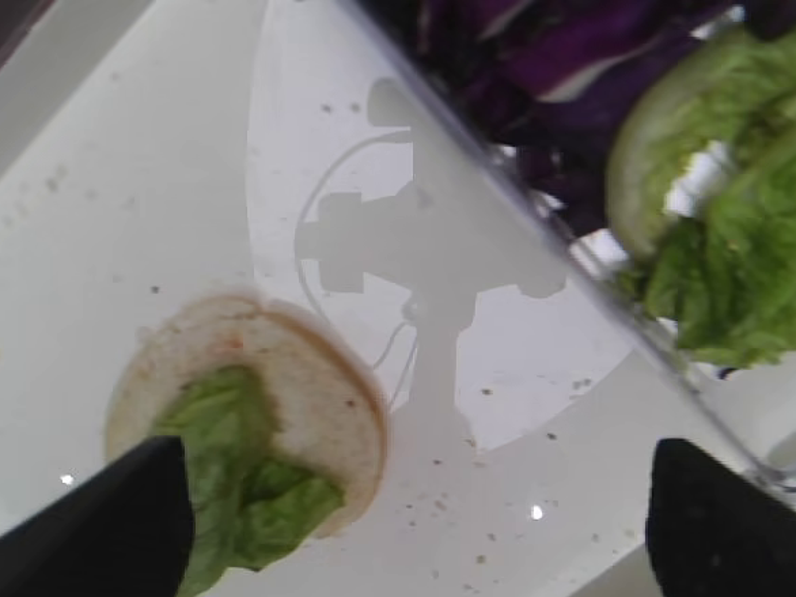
* **camera depth of the crinkled green lettuce near (258, 503):** 208 millimeters
* **gripper-frame in-plane TCP move to the crinkled green lettuce near (258, 503):** 50 millimeters left, then 60 millimeters down
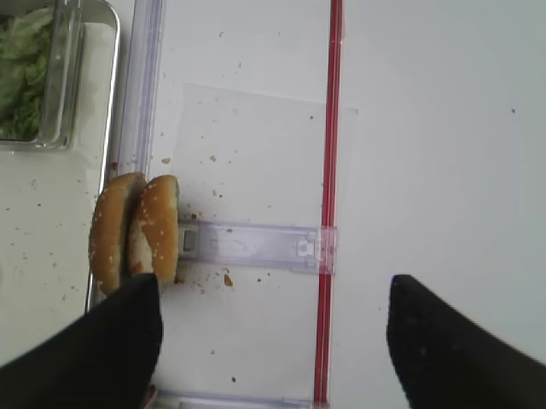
* **camera depth of the crinkled green lettuce near (26, 34):** 356 millimeters
* **gripper-frame in-plane TCP move to the crinkled green lettuce near (26, 34):** 210 millimeters left, then 67 millimeters up
